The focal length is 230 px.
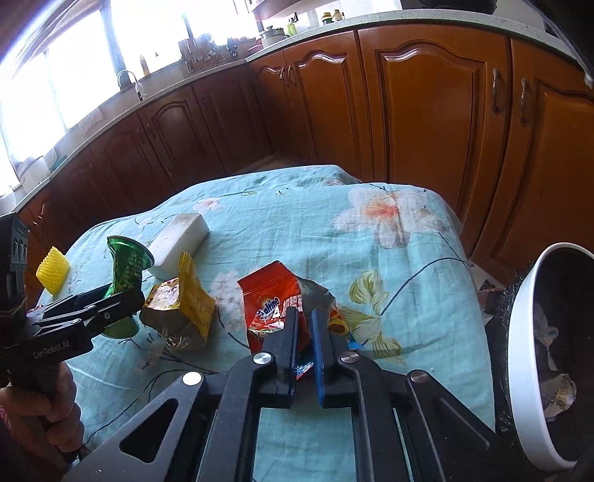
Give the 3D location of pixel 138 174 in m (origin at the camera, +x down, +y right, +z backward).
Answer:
(-0.441, -0.898, -0.971)

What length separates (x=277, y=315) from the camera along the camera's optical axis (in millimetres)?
123

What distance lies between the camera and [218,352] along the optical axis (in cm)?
14.3

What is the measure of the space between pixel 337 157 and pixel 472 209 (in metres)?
0.584

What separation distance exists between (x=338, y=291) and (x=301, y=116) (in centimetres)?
97.8

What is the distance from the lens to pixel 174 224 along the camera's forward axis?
221mm

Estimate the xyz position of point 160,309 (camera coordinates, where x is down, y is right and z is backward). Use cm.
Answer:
(3.7, -9.5, -12.9)

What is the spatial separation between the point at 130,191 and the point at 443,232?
4.598ft

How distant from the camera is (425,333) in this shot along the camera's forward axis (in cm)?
11.8

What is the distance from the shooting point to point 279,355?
83 mm

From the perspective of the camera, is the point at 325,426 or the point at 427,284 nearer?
the point at 325,426

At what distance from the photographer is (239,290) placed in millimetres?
176

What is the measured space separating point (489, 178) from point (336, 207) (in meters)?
0.473

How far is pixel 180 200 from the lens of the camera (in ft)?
1.107

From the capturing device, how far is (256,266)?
0.627 feet

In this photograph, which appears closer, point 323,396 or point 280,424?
point 323,396

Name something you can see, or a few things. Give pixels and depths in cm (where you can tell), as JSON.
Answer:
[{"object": "white foam block", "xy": [180, 237], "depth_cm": 20.3}, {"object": "white-rimmed trash bin", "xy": [527, 334]}]
